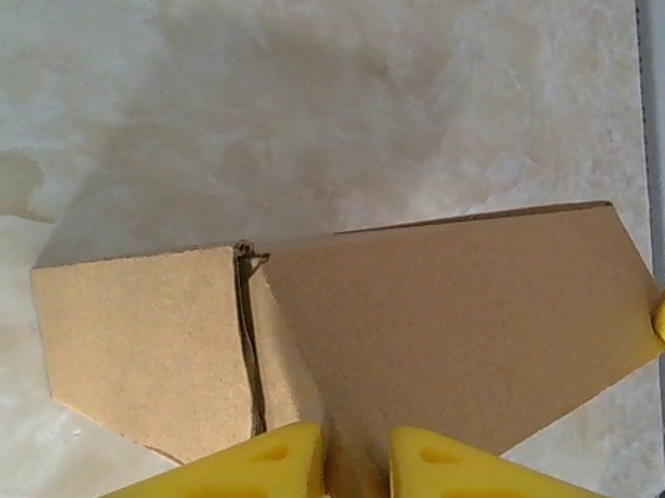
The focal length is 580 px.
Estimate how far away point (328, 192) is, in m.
0.311
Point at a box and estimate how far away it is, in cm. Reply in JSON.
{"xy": [474, 327], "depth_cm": 14.1}
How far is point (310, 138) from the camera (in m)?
0.305
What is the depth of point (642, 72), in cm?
67.1
